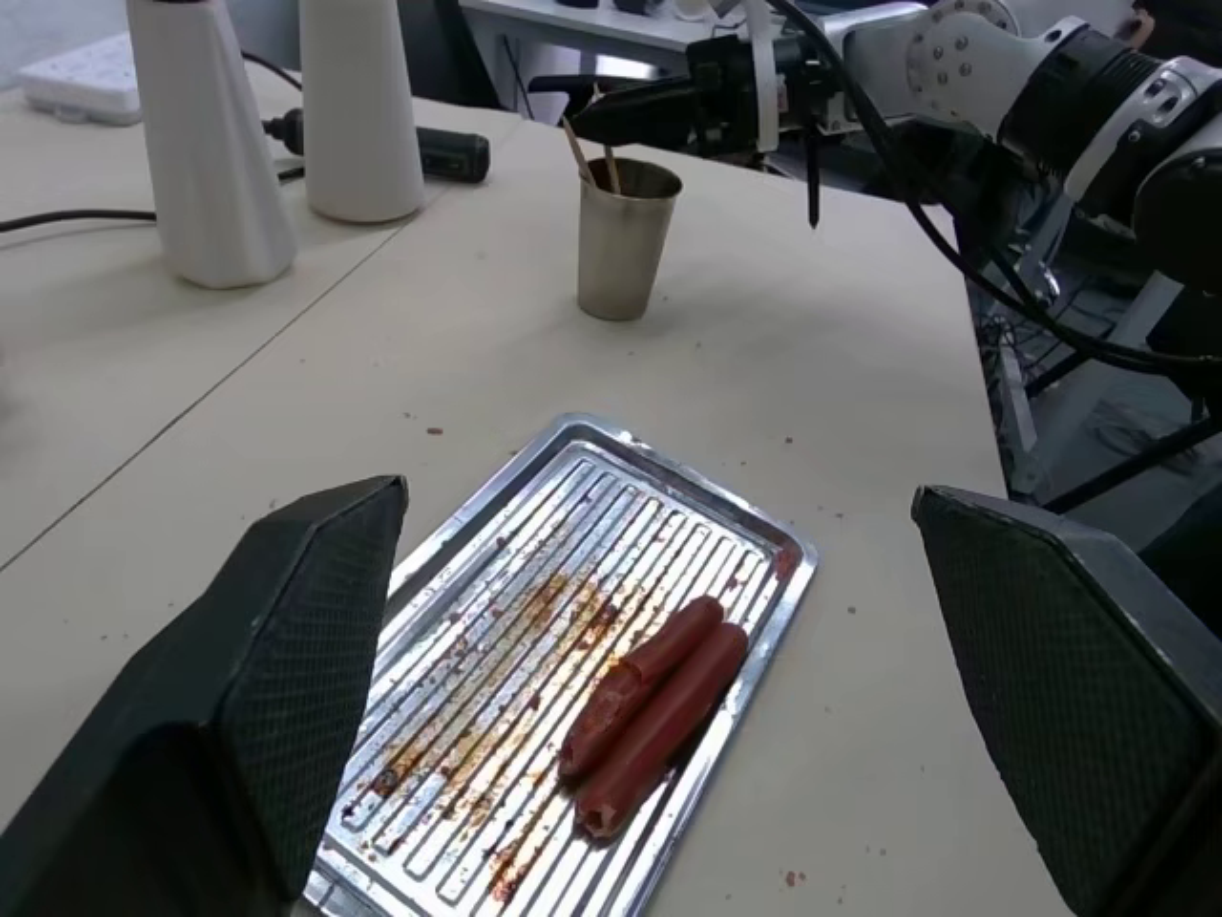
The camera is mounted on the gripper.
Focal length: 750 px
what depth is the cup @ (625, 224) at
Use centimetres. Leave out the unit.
42.0
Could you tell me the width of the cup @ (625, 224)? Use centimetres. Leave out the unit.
5.0
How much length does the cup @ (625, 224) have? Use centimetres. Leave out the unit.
9.5
